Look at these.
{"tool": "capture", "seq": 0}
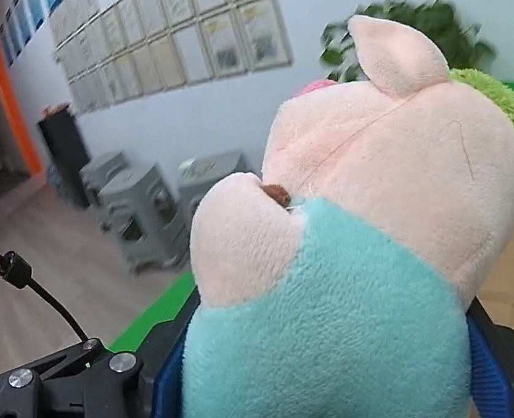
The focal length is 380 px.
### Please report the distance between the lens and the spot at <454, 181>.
87 millimetres.

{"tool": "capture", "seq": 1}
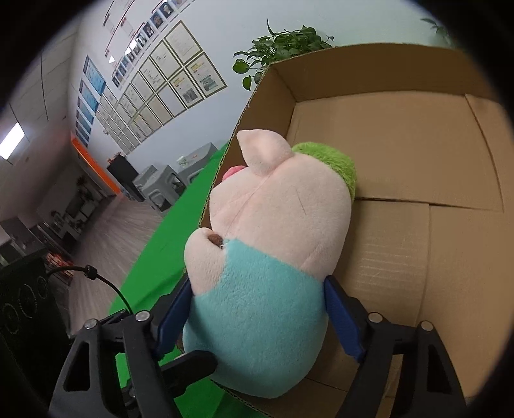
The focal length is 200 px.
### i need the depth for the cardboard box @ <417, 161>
The depth is 144 millimetres.

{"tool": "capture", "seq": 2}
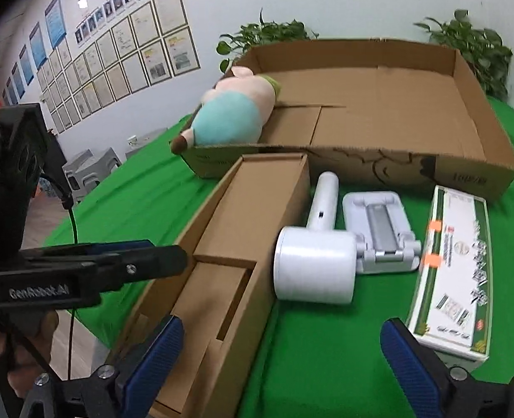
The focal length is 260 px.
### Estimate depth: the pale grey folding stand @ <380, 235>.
Roughly 198 millimetres from the viewpoint.

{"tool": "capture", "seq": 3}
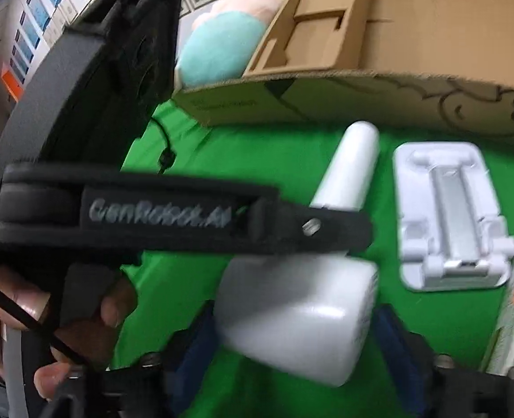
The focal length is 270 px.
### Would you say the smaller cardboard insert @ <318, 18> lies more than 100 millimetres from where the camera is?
Yes.

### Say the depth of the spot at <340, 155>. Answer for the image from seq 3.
The camera is 151 millimetres from the spot at <340, 155>.

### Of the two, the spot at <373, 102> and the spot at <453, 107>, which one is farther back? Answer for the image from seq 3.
It's the spot at <373, 102>.

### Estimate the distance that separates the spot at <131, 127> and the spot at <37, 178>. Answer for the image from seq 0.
Looks like 3292 millimetres.

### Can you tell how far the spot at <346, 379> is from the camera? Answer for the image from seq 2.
138 millimetres or so.

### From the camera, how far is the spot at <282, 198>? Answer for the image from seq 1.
Maybe 109 millimetres.

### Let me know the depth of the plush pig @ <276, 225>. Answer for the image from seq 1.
It's about 104 millimetres away.

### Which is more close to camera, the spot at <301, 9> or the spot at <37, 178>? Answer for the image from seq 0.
The spot at <301, 9> sits closer.

